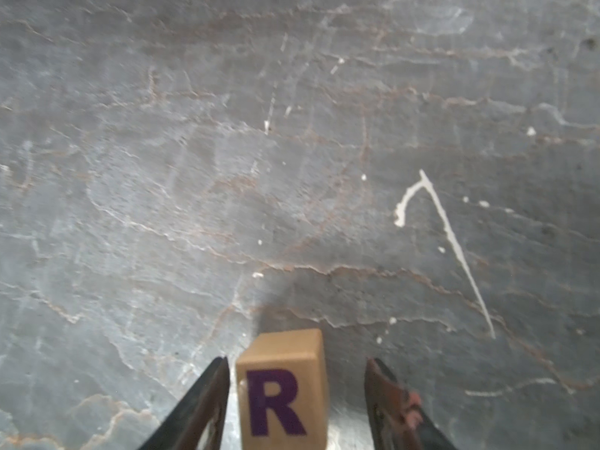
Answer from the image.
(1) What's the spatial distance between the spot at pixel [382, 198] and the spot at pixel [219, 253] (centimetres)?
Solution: They're about 8.1 centimetres apart.
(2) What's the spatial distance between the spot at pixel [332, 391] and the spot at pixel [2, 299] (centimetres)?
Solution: They're about 18.8 centimetres apart.
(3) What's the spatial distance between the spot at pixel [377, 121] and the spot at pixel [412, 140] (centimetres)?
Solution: They're about 1.8 centimetres apart.
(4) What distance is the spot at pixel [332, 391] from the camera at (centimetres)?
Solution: It's roughly 11.0 centimetres from the lens.
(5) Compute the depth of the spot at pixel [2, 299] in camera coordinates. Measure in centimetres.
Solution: Its depth is about 14.2 centimetres.
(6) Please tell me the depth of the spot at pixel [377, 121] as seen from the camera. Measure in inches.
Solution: Close to 4.6 inches.
